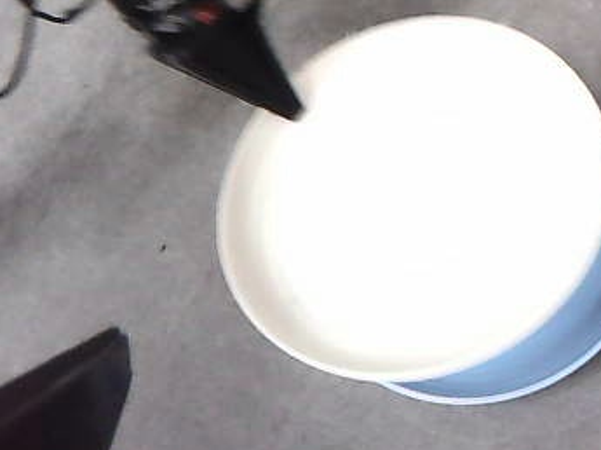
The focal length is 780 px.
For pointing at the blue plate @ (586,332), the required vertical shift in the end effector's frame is down.
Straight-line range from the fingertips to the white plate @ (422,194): 268 mm.
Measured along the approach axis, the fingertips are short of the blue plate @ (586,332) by 240 mm.
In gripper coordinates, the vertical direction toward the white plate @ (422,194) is down.
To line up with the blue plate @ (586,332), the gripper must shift right.
